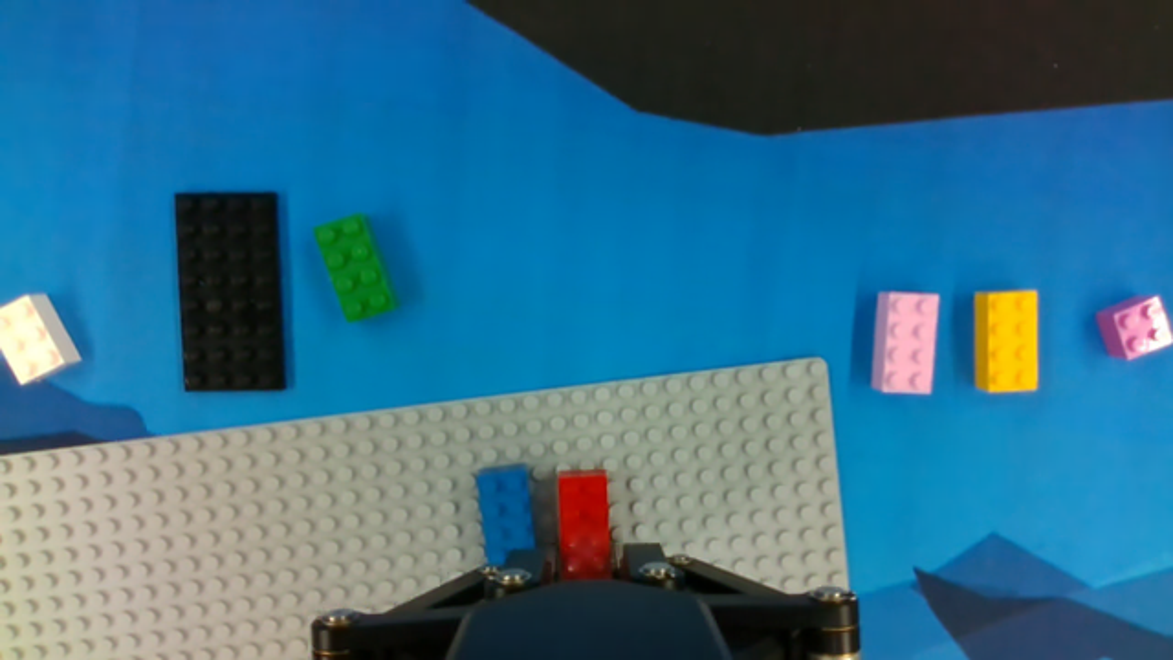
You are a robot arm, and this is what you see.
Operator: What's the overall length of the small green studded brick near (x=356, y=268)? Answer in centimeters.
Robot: ~3.2 cm
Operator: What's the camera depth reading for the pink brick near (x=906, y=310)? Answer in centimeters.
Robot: ~26.8 cm
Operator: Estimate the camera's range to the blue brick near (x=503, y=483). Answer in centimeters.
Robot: ~26.7 cm
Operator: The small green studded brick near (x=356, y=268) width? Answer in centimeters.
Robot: ~1.6 cm
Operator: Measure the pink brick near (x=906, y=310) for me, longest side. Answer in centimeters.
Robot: ~3.2 cm
